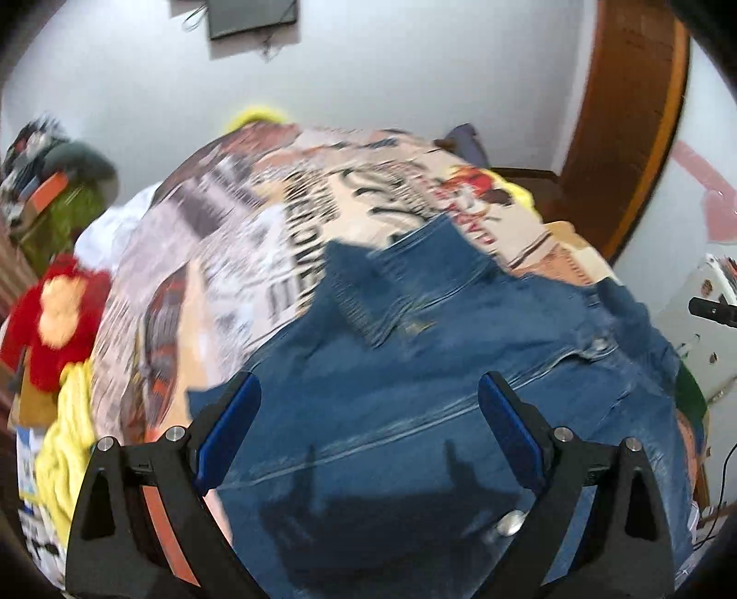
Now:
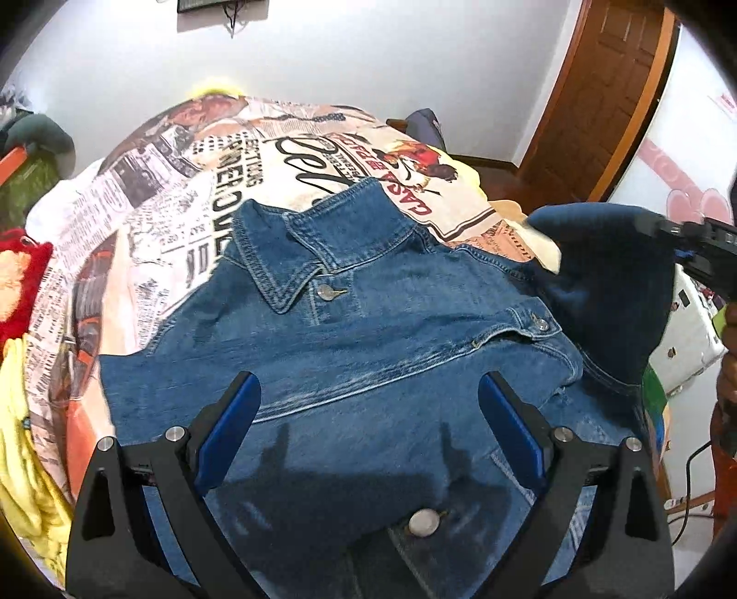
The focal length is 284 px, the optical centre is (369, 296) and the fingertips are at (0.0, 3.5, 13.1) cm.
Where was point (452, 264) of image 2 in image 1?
[521, 293]
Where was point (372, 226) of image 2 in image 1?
[451, 261]
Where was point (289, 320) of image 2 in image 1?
[384, 353]
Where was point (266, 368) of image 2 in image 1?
[367, 399]
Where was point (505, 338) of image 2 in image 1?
[570, 360]
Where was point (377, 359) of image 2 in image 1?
[467, 385]
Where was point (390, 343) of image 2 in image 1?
[476, 370]
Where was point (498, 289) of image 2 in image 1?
[562, 313]
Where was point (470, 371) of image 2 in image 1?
[543, 392]
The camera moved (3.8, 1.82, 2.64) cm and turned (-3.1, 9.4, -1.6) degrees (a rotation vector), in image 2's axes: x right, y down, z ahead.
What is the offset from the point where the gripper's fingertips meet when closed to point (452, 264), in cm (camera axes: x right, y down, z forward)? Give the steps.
In image 1: (521, 293)
Lens distortion: large, but it mostly cancels out here
With the camera's turn undone = (521, 293) rotated by (3.1, -9.4, 1.6) degrees = (466, 282)
Parallax in y = 282 - 264 = 18 px
Pixels from centre = 282 - 296 = -14 px
Depth = (focal length · move down - pixels from centre · move ahead) / parallax = (284 · 1.82 - (-14) · 2.64) / 18 = (516.88 - (-36.96)) / 18 = 553.84 / 18 = 30.8 cm
Right of the camera ≈ 9.3 cm
Down from the camera ≈ -3.6 cm
Offset = (right, down, depth) - fingertips = (9.3, -3.6, 30.8) - (0.0, 3.5, 13.1) = (9.3, -7.1, 17.7) cm
Between the fingers? no
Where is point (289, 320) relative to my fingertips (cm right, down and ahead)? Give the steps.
In image 1: (384, 353)
Lens distortion: small
With the camera's turn undone = (384, 353) rotated by (3.1, -9.4, 1.6) degrees = (336, 337)
Parallax in x = 336 - 289 = 47 px
Pixels from centre = 336 - 369 = -33 px
Depth = (focal length · move right - pixels from centre · move ahead) / parallax = (284 · 3.8 - (-33) · 2.64) / 47 = (1079.2 - (-87.12)) / 47 = 1166.32 / 47 = 24.8 cm
Right of the camera ≈ -7.3 cm
Down from the camera ≈ 2.1 cm
Offset = (right, down, depth) - fingertips = (-7.3, 2.1, 24.8) - (0.0, 3.5, 13.1) = (-7.3, -1.4, 11.7) cm
Between the fingers? no
